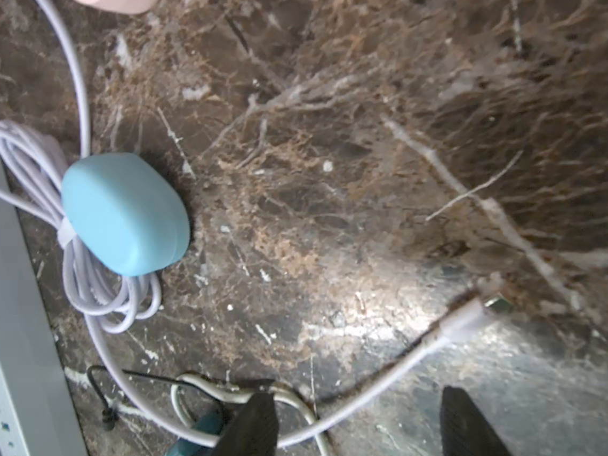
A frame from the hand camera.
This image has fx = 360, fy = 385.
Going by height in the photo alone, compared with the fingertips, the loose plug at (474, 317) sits higher.
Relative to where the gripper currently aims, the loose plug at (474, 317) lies 4 cm right and 1 cm up.
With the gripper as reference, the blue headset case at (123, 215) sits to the left.
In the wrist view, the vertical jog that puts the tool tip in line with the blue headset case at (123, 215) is 2 cm up.
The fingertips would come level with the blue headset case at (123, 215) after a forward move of 7 cm.
